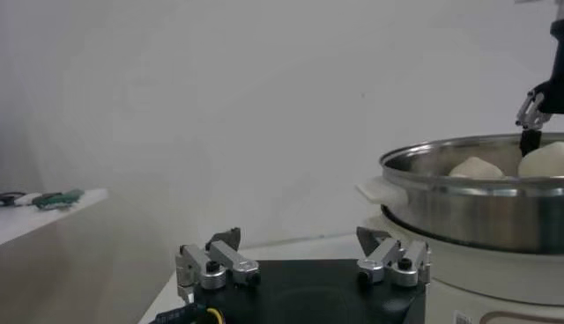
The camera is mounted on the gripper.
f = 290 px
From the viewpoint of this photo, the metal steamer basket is 10.3 inches away.
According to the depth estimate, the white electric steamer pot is 10.9 inches from the camera.
